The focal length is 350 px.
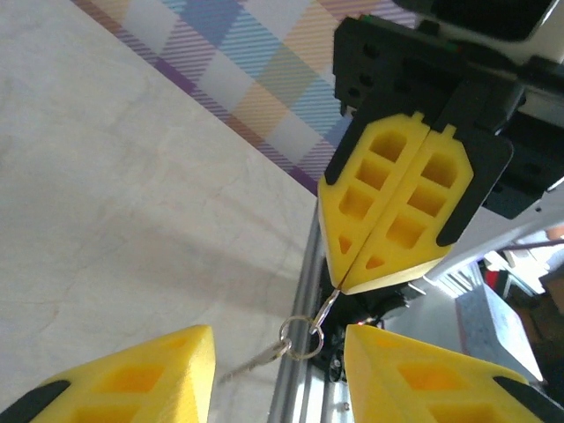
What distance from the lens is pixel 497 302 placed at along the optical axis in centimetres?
77.5

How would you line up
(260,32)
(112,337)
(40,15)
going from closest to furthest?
(112,337), (40,15), (260,32)

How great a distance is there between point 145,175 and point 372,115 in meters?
0.39

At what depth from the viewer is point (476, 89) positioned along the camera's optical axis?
116 mm

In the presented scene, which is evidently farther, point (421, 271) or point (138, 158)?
point (138, 158)

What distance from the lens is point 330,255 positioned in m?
0.13

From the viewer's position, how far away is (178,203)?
467mm

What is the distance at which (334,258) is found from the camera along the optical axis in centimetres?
12.4

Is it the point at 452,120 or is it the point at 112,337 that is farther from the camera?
the point at 112,337

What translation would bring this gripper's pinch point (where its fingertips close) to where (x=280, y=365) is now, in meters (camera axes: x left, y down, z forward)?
(-0.004, 0.148, 0.321)

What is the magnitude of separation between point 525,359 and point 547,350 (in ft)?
6.65

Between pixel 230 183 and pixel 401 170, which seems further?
pixel 230 183

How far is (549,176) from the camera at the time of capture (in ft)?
0.44

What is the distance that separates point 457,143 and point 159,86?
58.3 cm

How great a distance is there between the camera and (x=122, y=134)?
1.561ft

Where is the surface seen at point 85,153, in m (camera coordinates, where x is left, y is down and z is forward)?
(0.235, -0.072, 0.420)

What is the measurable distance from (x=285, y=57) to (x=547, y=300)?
106.76 inches

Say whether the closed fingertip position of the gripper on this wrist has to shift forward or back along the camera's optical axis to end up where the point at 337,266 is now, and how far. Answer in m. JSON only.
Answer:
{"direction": "forward", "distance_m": 0.031}

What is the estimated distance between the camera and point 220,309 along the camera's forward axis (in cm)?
41.0

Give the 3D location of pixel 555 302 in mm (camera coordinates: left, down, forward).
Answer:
(-1901, 615, 2336)

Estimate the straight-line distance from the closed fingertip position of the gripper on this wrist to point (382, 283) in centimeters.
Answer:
5.3

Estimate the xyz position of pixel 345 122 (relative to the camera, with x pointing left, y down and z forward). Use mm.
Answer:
(-134, -178, 681)

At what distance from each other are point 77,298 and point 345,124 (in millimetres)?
547

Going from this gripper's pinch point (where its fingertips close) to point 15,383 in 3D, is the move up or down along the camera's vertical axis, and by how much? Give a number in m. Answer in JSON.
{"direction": "down", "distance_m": 0.095}

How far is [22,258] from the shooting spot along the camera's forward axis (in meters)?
0.31

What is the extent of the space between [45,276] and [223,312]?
0.19m

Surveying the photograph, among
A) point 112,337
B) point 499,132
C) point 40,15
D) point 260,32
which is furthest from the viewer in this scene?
point 260,32
